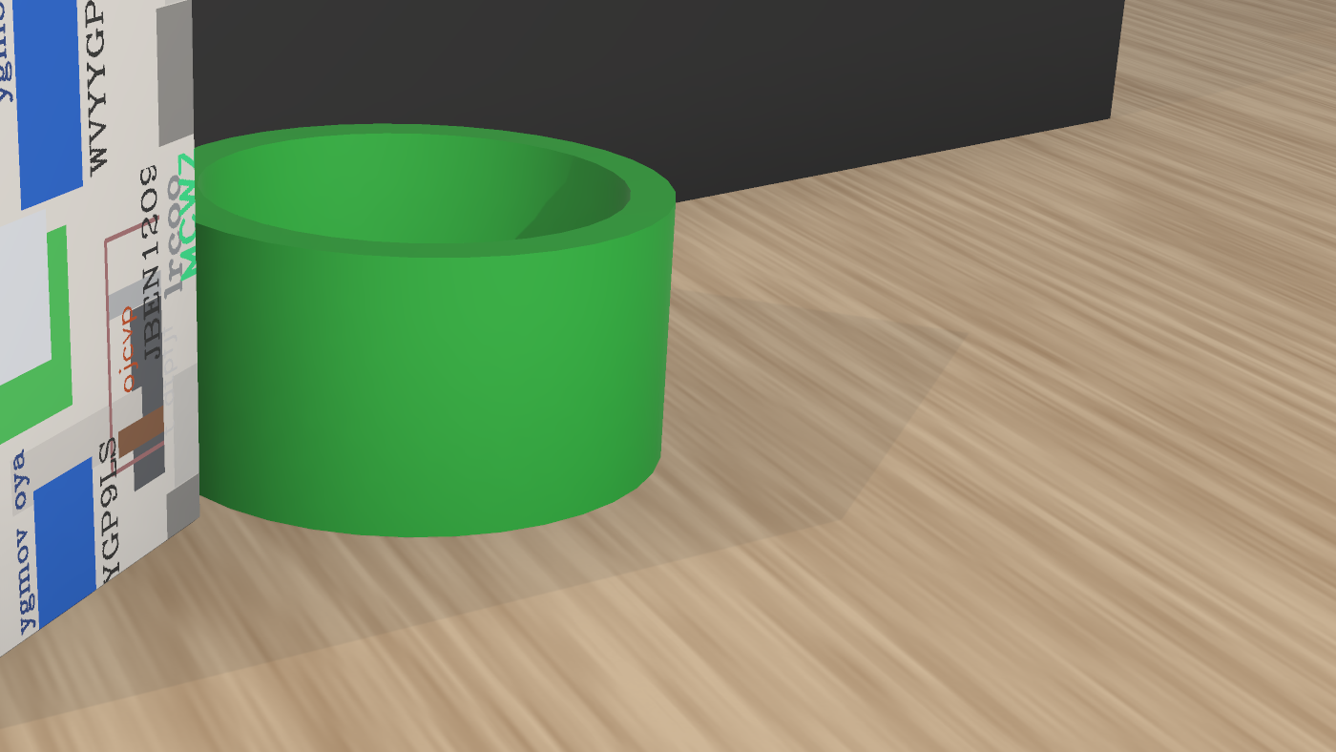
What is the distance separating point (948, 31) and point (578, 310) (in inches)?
11.86

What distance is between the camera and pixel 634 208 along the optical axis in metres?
0.381

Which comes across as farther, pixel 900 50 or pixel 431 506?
pixel 900 50

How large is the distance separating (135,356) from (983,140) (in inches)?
14.75

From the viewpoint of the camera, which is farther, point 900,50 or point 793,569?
point 900,50

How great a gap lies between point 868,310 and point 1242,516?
12.5 cm

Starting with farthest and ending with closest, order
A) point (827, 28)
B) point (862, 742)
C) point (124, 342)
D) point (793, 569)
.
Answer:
point (827, 28) → point (793, 569) → point (124, 342) → point (862, 742)

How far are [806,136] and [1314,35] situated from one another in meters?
0.354

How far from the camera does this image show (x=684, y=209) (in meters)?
0.568

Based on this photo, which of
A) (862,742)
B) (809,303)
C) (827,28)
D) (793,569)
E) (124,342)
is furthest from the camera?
(827,28)

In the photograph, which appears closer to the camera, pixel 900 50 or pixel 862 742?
pixel 862 742

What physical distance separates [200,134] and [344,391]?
0.133 meters

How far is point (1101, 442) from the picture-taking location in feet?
1.386

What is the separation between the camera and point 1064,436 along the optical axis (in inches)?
16.71

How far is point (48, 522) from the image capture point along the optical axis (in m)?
0.319

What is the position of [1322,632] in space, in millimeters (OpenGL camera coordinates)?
(103, -40, -347)

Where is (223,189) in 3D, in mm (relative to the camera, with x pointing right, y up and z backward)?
(-81, 34, -401)

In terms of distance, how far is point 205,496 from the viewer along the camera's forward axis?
372 millimetres

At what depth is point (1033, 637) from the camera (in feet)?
1.114

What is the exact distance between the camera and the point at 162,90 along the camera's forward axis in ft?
1.085

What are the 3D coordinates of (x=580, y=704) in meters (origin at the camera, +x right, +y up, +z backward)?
(-0.012, -0.046, -0.311)

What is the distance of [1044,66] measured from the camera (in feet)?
2.198
